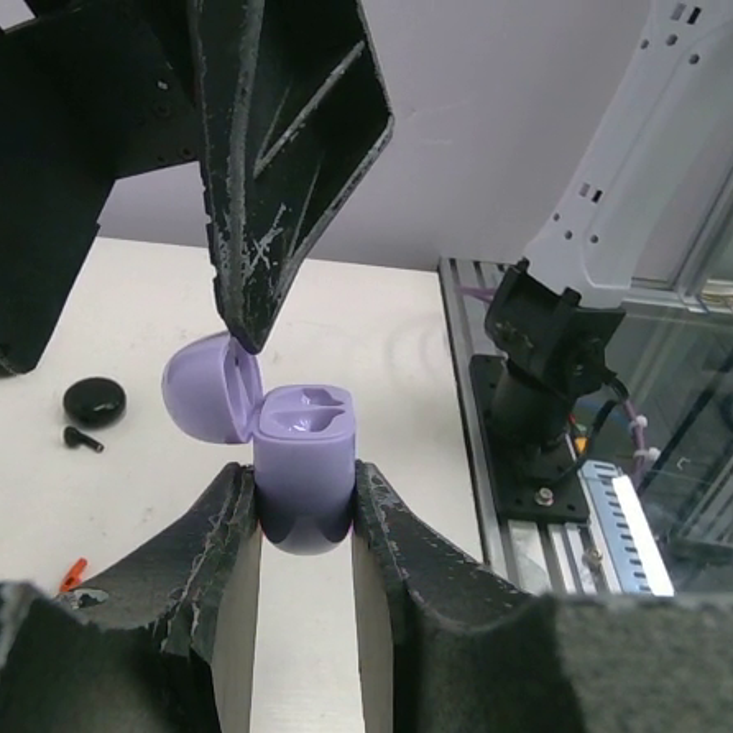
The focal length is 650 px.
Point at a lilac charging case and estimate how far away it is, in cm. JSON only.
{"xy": [299, 428], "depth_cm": 12.5}
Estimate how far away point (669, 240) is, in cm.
75.5
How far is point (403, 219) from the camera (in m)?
0.765
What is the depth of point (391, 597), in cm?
7.4
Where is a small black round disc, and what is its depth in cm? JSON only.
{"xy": [96, 401], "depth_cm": 51.1}
